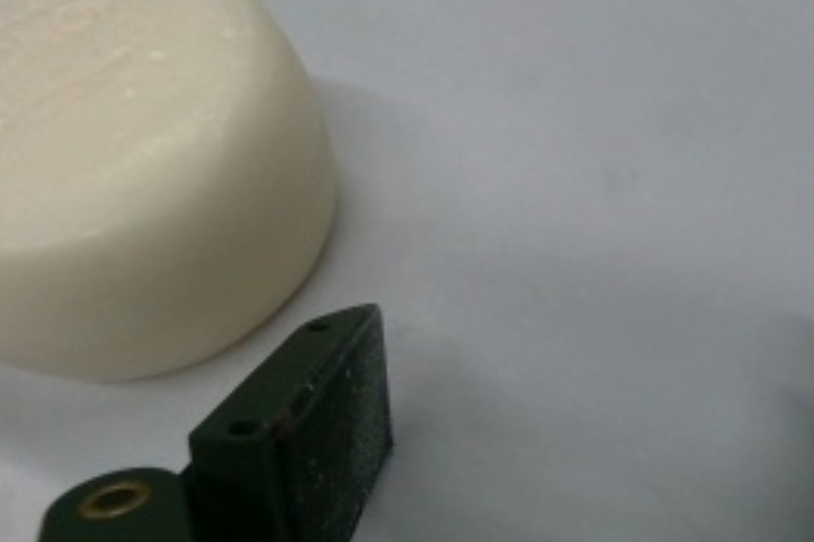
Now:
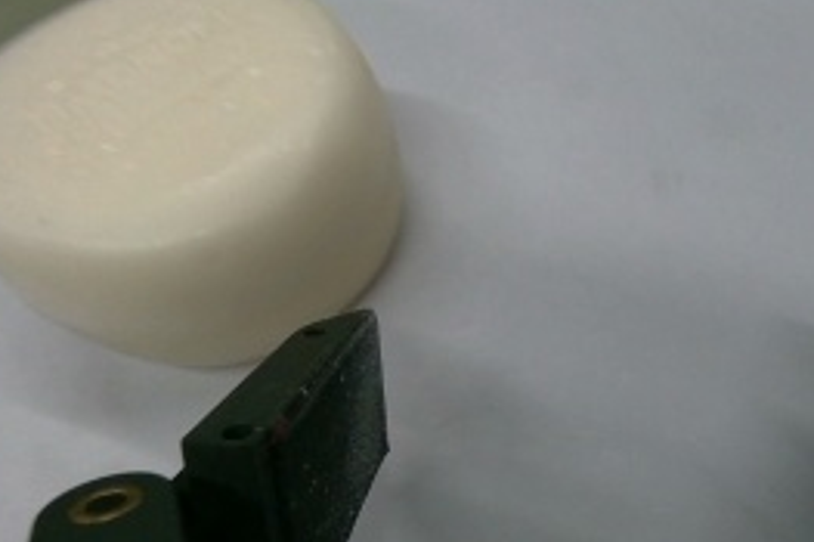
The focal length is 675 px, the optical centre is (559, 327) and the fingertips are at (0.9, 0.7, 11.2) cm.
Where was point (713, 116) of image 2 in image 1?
[672, 113]
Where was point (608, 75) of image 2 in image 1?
[559, 69]
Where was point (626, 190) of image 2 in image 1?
[581, 188]
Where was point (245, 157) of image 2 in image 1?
[146, 148]
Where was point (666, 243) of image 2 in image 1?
[626, 243]
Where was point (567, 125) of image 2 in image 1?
[517, 119]
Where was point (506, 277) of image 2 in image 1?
[451, 279]
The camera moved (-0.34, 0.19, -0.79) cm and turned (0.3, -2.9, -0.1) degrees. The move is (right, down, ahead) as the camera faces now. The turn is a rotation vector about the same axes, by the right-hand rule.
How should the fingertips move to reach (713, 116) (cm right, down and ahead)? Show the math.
In image 1: (672, 113)
Lens distortion: small
Without the rotation = (672, 113) rotated by (-0.3, 2.9, 0.1) degrees = (708, 115)
Disparity in x = 708 - 713 = -5 px, too small to triangulate
Estimated depth ~ 14.3 cm
Right of the camera = (x - centre x) * depth / focal length = (713 - 559) * 14.3 / 675 = 3.3 cm
Down from the camera = (y - centre y) * depth / focal length = (116 - 327) * 14.3 / 675 = -4.5 cm
Offset = (right, down, depth) - fingertips = (3.3, -4.5, 14.3) - (0.9, 0.7, 11.2) = (2.4, -5.2, 3.1) cm
Between the fingers? no
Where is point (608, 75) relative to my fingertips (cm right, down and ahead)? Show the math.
In image 1: (559, 69)
Lens distortion: small
Without the rotation = (559, 69) rotated by (-0.3, 2.9, 0.1) degrees = (594, 73)
Disparity in x = 594 - 608 = -14 px
Pixels from centre = 594 - 559 = 35 px
Depth = (focal length * move right - pixels from centre * move ahead) / disparity = (675 * (-0.34) - 35 * (-0.79)) / (-14) = (-229.5 - (-27.65)) / (-14) = -201.85 / (-14) = 14.4 cm
Right of the camera = (x - centre x) * depth / focal length = (608 - 559) * 14.4 / 675 = 1.0 cm
Down from the camera = (y - centre y) * depth / focal length = (75 - 327) * 14.4 / 675 = -5.4 cm
Offset = (right, down, depth) - fingertips = (1.0, -5.4, 14.4) - (0.9, 0.7, 11.2) = (0.1, -6.1, 3.2) cm
Between the fingers? no
